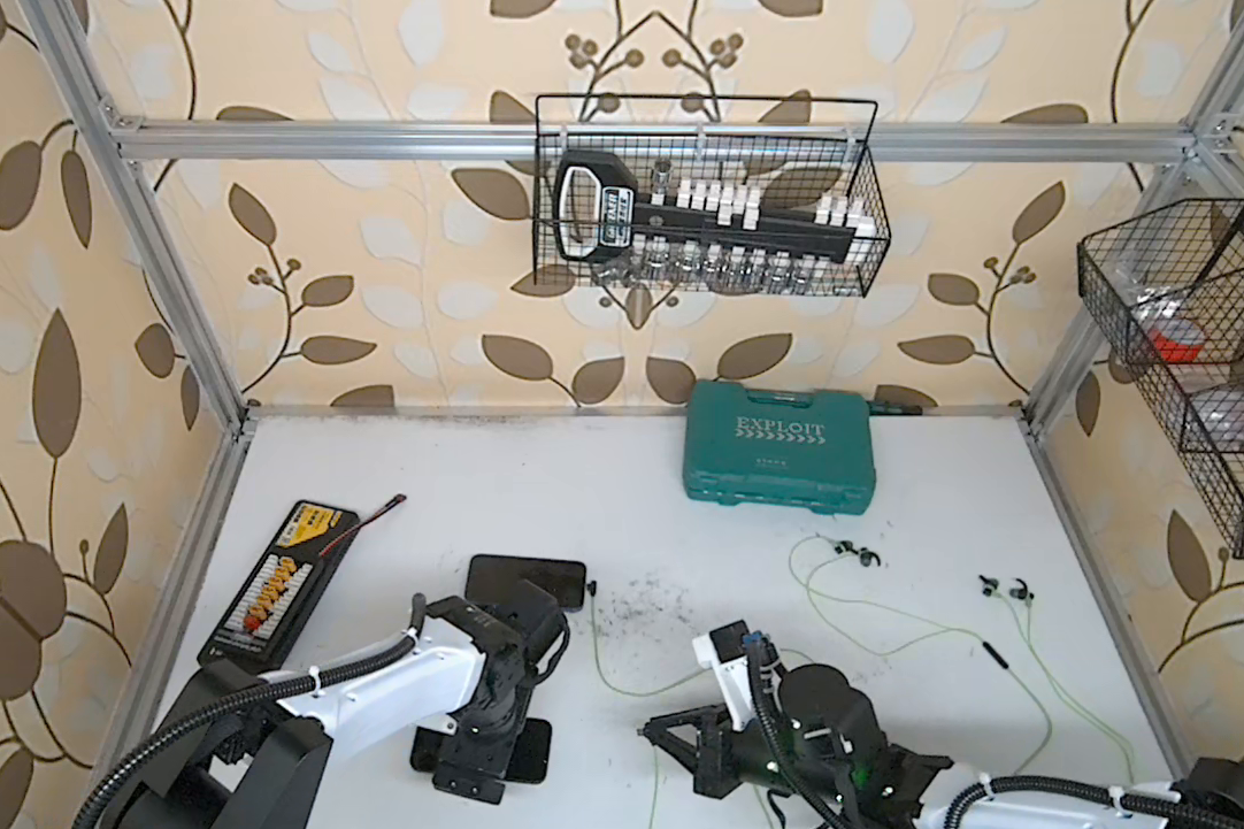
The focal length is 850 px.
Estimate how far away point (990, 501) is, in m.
1.138
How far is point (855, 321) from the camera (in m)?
1.148
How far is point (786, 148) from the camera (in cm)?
92.7
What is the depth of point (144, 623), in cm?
106.6
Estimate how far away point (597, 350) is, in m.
1.187
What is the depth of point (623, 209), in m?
0.855
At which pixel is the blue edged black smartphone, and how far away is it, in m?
(555, 578), 1.069 m
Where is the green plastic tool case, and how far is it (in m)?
(743, 443), 1.141 m
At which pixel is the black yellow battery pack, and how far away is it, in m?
(259, 631), 0.958 m
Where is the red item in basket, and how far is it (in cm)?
(1174, 339), 82.4 cm
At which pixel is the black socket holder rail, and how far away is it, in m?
(597, 209), 0.860 m
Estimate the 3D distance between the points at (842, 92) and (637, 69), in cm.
22.1
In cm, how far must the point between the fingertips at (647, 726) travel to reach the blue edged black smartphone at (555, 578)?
28.6
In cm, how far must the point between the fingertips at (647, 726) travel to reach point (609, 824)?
12.5
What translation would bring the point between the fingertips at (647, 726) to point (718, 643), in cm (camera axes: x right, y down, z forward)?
5.9, -9.2, -6.3
